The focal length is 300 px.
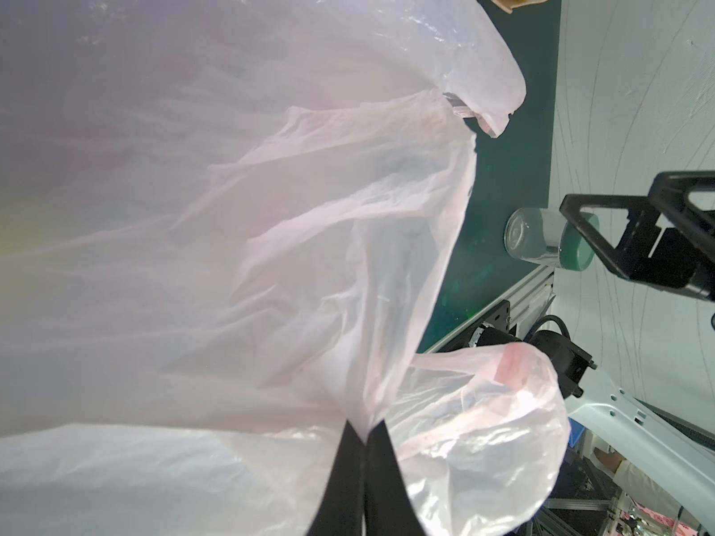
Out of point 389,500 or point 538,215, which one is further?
point 538,215

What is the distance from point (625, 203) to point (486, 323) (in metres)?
0.307

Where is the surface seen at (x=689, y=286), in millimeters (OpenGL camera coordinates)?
(222, -12, -196)

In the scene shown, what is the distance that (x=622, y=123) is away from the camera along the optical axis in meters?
0.489

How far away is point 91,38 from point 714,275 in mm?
394

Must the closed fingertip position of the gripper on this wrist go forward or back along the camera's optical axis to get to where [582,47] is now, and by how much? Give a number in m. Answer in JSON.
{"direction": "forward", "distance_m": 0.396}

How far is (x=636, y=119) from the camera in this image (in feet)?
1.560

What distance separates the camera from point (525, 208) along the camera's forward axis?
49.4 cm

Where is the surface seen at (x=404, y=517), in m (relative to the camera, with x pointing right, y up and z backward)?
(0.010, -0.047, -0.062)

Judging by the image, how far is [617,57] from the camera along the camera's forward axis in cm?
46.7

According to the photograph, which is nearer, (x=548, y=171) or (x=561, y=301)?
(x=548, y=171)

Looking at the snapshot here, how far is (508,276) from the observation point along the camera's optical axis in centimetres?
53.5

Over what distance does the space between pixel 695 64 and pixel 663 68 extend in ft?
0.111

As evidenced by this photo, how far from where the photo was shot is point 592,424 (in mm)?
367

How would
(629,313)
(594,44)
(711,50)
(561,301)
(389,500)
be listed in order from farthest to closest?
(561,301) > (629,313) > (594,44) > (711,50) > (389,500)

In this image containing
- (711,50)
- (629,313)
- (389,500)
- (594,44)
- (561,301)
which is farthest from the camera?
(561,301)

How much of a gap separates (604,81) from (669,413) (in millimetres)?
593

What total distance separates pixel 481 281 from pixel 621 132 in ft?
1.121

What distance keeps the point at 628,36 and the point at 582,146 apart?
0.511ft

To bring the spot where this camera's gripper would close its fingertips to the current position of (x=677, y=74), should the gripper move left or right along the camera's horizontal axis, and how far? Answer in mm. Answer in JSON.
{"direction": "right", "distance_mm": 474}

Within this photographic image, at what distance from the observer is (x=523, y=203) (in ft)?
1.691

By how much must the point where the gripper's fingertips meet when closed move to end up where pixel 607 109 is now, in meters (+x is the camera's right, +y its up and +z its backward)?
(0.425, 0.302, -0.401)

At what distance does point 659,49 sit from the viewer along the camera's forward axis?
1.418 feet

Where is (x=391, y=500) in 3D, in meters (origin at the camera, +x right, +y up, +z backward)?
(0.007, -0.047, -0.066)

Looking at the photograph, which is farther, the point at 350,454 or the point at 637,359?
the point at 637,359

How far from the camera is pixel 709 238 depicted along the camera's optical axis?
0.170 m

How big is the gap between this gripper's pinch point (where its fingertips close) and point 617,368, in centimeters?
77.1
